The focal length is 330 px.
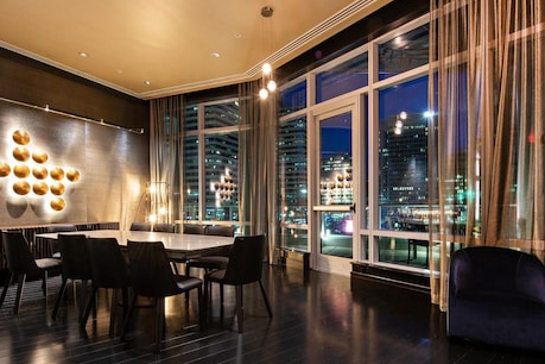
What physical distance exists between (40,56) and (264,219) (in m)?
4.62

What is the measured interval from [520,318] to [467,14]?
2946mm

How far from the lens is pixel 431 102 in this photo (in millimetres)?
3672

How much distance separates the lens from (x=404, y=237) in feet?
13.5

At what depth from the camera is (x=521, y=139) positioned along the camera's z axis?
2893 mm

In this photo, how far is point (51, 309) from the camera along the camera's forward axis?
3.62 m

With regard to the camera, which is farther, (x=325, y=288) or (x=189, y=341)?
(x=325, y=288)

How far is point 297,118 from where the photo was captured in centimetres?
613

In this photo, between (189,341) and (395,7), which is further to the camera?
(395,7)

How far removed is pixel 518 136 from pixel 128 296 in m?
3.99

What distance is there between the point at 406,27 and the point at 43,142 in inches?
235

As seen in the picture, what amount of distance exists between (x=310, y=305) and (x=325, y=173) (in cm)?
256

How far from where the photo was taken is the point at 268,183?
6.20 metres

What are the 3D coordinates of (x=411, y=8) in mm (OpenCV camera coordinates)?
(1686, -2067, 4038)

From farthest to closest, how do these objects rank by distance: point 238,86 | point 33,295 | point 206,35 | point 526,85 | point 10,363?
point 238,86, point 206,35, point 33,295, point 526,85, point 10,363

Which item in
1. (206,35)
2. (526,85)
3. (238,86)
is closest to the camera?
(526,85)

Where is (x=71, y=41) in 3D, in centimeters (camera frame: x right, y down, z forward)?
(-297, -207, 530)

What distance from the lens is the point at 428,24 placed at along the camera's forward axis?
408 cm

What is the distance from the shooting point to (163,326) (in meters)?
2.89

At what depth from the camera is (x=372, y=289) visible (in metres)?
4.12

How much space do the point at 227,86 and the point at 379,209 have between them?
14.0 feet

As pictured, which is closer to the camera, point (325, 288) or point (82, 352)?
point (82, 352)

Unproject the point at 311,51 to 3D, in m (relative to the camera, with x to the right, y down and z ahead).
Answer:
(0.66, -2.10, 5.51)
